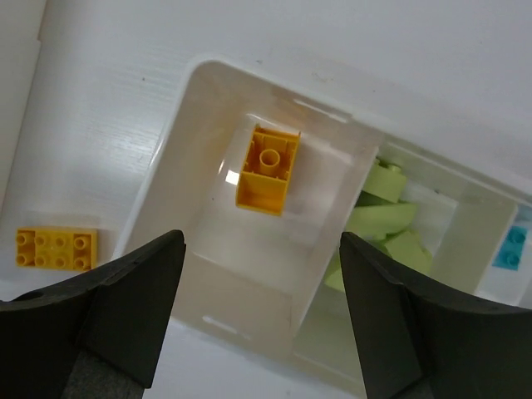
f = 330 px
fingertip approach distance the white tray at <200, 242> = 6 cm
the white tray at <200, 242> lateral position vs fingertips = left: 5 cm
